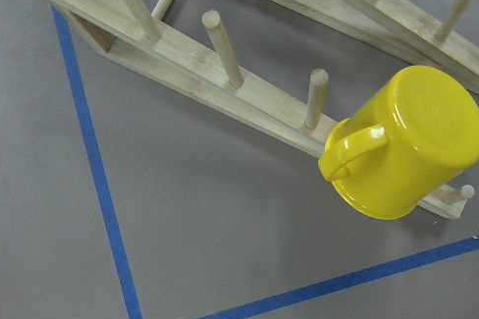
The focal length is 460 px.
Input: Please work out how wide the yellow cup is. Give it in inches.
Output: I'd estimate 2.4 inches.
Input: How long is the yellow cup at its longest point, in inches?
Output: Roughly 3.7 inches.
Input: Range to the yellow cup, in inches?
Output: 9.4 inches, roughly.
